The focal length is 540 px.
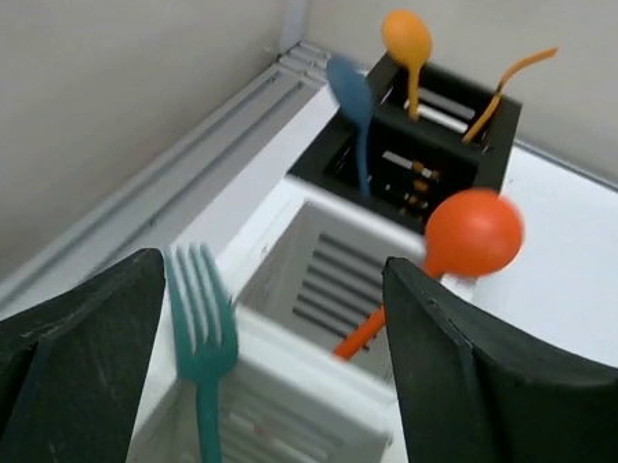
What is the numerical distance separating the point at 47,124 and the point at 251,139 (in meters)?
0.208

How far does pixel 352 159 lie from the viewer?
0.320 metres

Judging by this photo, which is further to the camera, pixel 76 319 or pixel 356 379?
pixel 356 379

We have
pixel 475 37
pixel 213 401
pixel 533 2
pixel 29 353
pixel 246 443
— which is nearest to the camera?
pixel 29 353

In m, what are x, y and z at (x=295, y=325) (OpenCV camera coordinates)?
(-0.008, 0.056, 0.327)

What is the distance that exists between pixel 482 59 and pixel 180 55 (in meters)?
0.353

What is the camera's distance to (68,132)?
14.89 inches

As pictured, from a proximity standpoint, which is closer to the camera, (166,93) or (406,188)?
(406,188)

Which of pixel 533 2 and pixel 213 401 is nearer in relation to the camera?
pixel 213 401

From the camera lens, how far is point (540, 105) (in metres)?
0.628

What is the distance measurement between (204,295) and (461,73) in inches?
21.47

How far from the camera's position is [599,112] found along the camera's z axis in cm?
60.4

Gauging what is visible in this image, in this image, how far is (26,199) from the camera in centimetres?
36.9

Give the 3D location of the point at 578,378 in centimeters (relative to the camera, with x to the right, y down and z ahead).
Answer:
(3.1, 1.7, 6.5)

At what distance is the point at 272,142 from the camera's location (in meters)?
0.507

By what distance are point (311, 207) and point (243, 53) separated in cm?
38.8

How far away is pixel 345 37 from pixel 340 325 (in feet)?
1.565

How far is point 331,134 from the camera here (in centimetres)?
30.5

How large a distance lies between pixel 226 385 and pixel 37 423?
0.134 metres

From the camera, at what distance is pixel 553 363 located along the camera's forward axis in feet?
0.248

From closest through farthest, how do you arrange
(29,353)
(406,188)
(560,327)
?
(29,353) → (406,188) → (560,327)

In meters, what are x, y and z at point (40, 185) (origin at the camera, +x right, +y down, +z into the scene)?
(-0.191, -0.033, 0.376)

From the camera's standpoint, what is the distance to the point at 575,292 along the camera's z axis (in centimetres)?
46.4
